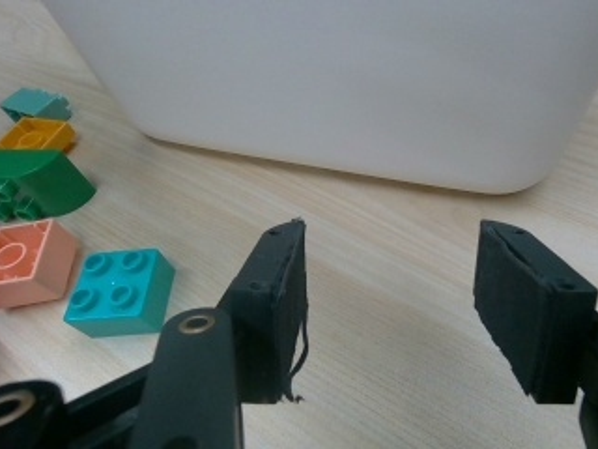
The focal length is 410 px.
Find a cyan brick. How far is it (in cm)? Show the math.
Pixel: (120, 290)
Edges: (119, 251), (119, 333)
Size in the image = 333 − 251 = 82 px
Physical size ≈ 3.5 cm
Distance = focal length × physical size ÷ size in the image = 410 × 3.5 ÷ 82 = 17.5 cm
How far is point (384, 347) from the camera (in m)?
0.164
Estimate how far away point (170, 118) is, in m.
0.210
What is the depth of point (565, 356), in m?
0.069
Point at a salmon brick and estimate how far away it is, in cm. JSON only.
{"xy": [15, 264], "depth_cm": 17.2}
